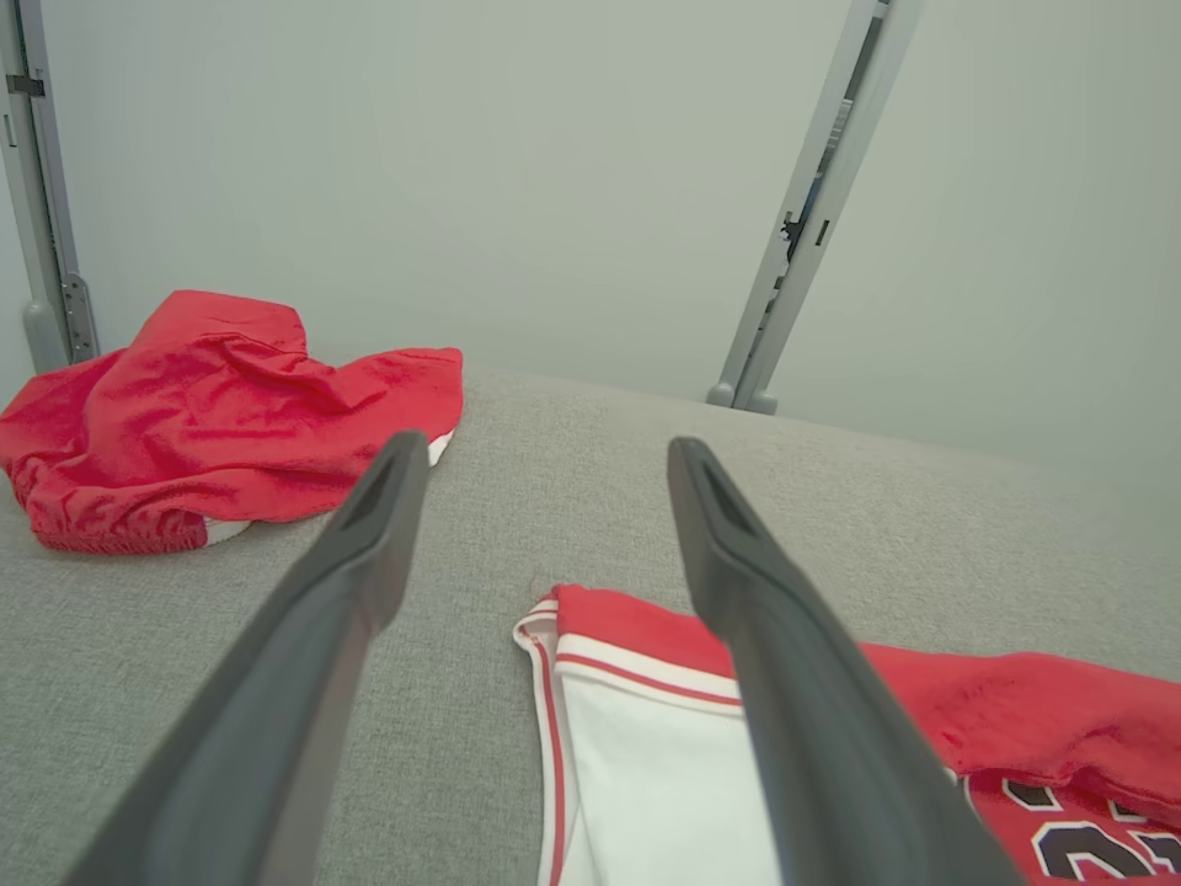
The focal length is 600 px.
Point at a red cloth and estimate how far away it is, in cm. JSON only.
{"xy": [192, 428], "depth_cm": 30.8}
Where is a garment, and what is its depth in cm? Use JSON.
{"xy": [1138, 777], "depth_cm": 24.1}
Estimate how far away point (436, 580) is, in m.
0.297
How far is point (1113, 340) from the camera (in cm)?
84.3
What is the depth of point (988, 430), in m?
0.927
